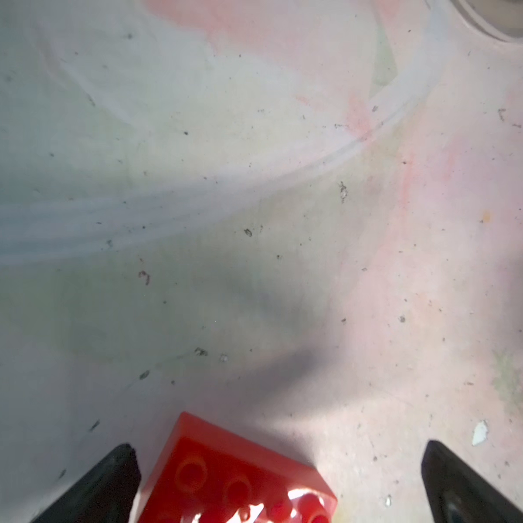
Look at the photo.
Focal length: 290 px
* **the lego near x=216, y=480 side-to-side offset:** 2.0 centimetres left
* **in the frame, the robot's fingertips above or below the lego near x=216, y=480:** above
